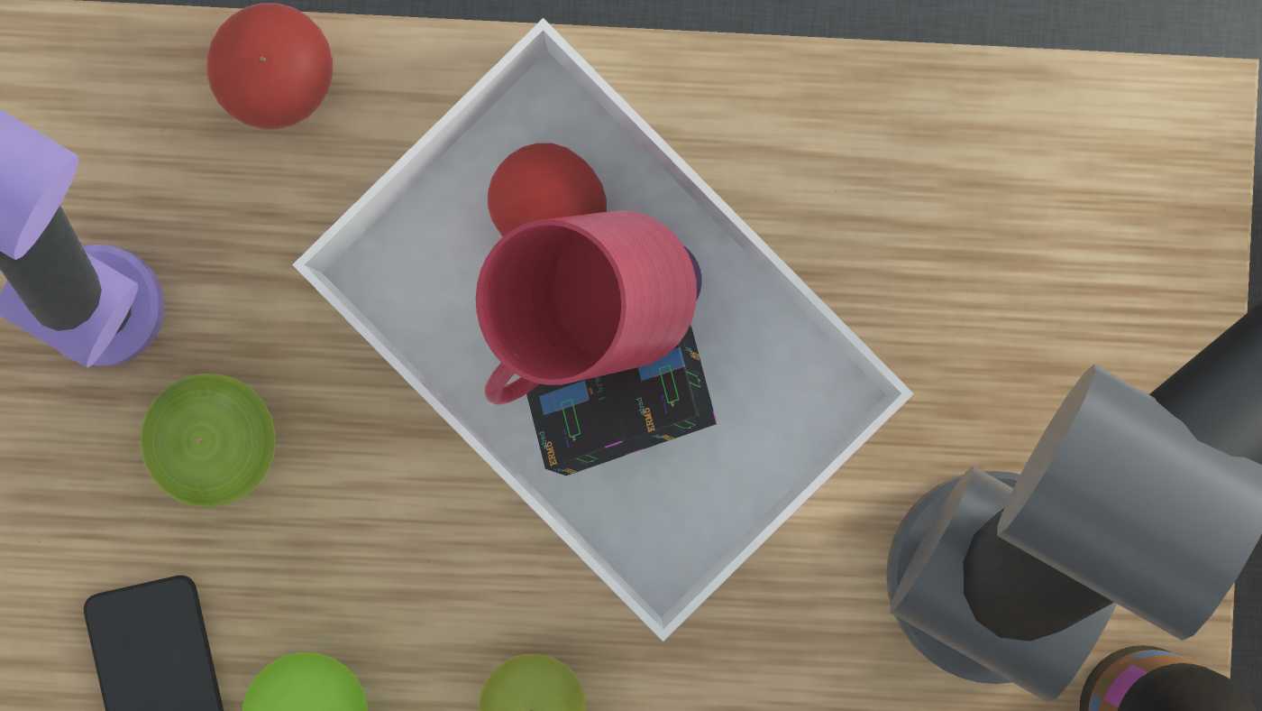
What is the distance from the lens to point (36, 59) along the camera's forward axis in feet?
6.894

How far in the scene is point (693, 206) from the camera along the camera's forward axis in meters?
2.097

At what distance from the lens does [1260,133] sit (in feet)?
8.939

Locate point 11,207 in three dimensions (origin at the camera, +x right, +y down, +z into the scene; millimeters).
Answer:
(-276, -66, 1549)

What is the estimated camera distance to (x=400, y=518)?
6.880ft

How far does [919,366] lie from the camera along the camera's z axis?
2.099 m

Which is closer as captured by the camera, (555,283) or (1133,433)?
(1133,433)

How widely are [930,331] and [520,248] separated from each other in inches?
11.34

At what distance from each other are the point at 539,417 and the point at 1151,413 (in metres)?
0.462

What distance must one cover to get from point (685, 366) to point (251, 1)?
0.849 meters

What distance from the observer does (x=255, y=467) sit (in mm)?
2041

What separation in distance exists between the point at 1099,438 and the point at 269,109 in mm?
610

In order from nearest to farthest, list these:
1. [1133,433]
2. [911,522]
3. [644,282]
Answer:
[1133,433] → [644,282] → [911,522]

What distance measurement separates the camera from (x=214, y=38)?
2055 mm

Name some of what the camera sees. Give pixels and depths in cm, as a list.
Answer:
- mug (577,300): 201.1 cm

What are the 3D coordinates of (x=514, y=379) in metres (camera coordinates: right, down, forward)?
(-0.070, 0.014, 2.095)

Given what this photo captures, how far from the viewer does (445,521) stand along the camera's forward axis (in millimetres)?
2097
